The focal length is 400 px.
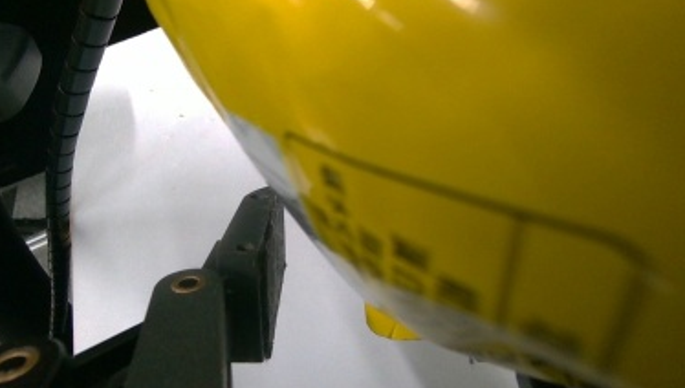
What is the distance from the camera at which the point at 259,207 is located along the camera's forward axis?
0.326 ft

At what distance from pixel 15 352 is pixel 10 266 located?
1.005 feet

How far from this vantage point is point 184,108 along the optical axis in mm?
250

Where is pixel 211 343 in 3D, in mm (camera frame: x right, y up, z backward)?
(-20, -23, -60)

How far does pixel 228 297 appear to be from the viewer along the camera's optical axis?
0.077 m

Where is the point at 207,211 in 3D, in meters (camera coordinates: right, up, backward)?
(-0.067, -0.009, -0.194)

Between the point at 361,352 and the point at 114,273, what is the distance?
0.392ft

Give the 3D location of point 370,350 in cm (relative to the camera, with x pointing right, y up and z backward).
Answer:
(1.0, -5.6, -14.2)

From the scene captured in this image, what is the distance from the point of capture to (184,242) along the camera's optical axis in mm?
184

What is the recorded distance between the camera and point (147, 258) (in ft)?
0.594

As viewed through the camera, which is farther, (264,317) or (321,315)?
(321,315)

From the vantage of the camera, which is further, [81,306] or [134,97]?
[134,97]

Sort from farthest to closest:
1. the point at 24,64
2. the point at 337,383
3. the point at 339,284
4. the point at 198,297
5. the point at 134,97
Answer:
the point at 134,97, the point at 24,64, the point at 339,284, the point at 337,383, the point at 198,297

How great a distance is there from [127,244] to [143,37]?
0.210 metres

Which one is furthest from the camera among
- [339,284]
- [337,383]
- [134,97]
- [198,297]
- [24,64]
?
[134,97]

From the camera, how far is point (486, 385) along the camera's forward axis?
0.130m

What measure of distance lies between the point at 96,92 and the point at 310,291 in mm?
232

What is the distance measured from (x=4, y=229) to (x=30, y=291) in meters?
0.063

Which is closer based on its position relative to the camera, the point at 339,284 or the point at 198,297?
the point at 198,297

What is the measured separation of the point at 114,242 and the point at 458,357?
0.538 feet

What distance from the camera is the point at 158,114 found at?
0.250 meters

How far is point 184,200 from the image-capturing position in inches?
7.91

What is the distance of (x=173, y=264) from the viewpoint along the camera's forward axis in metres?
0.177
